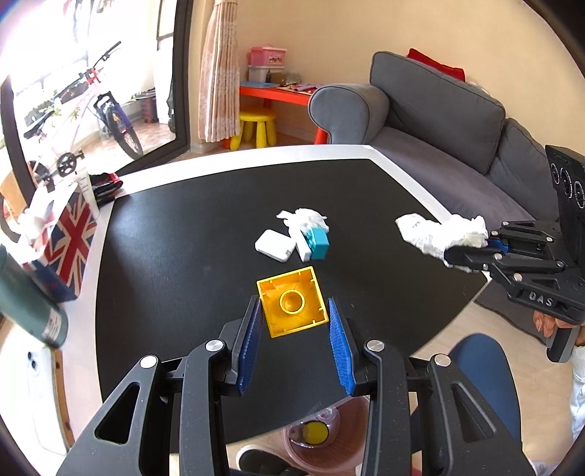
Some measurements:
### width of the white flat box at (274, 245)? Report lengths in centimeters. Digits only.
5.1

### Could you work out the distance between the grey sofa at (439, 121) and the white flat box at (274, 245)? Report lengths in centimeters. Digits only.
112.9

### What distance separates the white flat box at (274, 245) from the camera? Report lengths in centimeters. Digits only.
30.7

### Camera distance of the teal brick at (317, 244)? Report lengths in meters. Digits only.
0.287

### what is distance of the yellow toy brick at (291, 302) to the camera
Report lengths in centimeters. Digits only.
11.7

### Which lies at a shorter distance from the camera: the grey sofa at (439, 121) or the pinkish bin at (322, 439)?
pinkish bin

